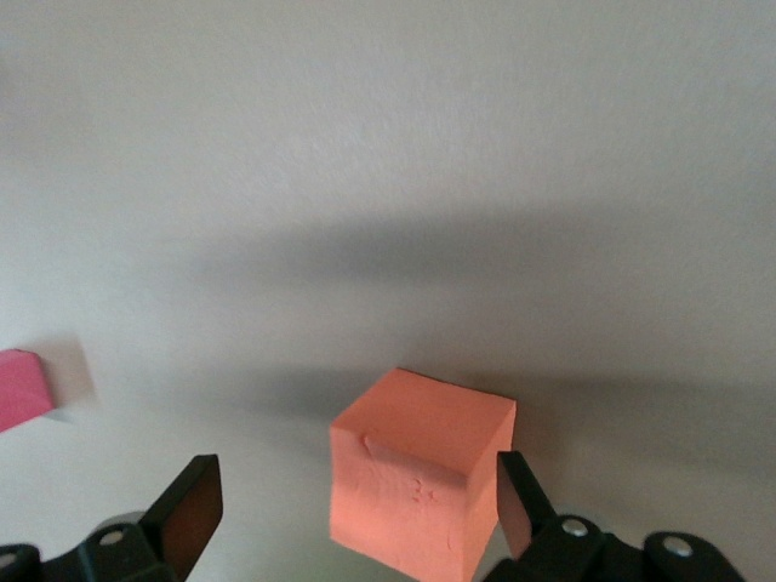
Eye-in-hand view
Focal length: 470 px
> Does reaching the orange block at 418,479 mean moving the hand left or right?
right
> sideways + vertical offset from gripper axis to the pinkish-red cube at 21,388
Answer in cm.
left: 26.7; down: 3.4
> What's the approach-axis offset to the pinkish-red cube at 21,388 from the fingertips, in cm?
18.7
